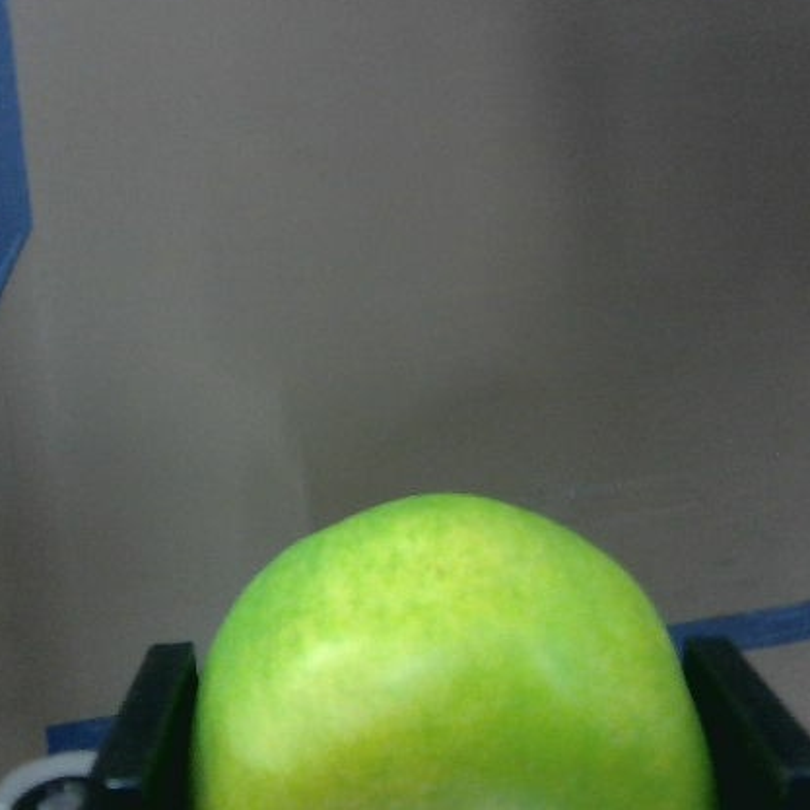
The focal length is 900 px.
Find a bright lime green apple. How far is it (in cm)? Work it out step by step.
Pixel: (443, 653)
Opposite edges: (210, 652), (673, 652)
Size in pixels = 673 − 210 = 463 px
Real size ≈ 8.2 cm
Distance from the camera = focal length × real size ÷ size in pixels = 900 × 8.2 ÷ 463 = 15.9 cm
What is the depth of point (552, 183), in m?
0.215
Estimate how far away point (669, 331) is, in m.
0.220
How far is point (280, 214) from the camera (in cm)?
20.8
